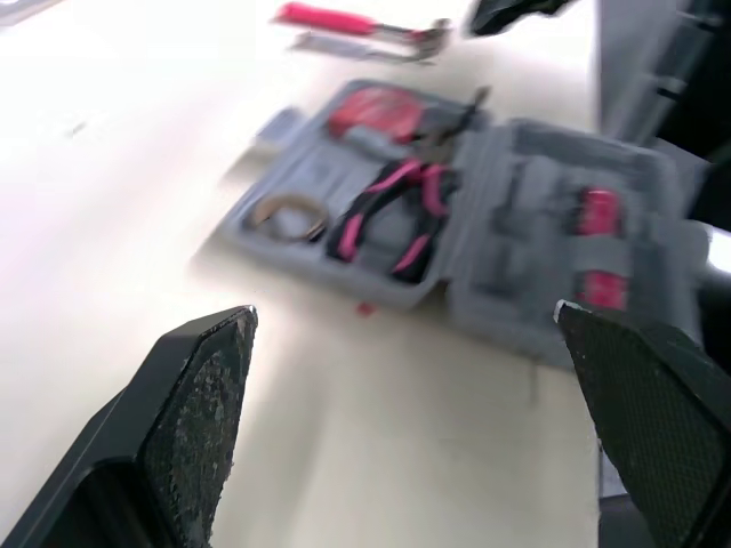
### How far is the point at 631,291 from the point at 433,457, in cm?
14.0 cm

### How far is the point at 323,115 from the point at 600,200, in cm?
19.1 cm

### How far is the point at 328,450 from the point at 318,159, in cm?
17.7 cm

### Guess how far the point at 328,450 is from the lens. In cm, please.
Close to 18.0 cm.

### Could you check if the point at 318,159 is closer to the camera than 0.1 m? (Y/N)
N

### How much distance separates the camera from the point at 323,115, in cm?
It's roughly 31.4 cm from the lens.

